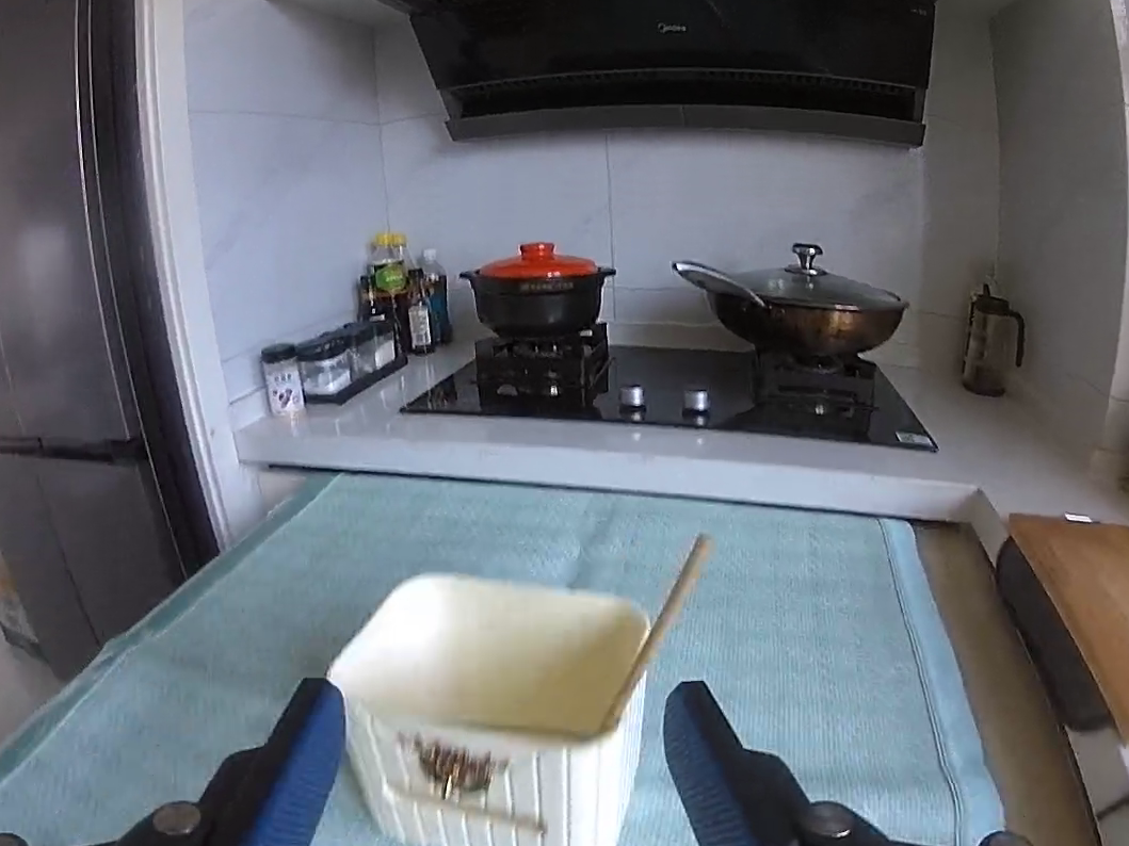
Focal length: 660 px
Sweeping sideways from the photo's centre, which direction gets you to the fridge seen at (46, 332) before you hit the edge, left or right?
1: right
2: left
2: left
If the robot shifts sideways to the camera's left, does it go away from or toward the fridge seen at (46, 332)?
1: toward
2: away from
1: toward
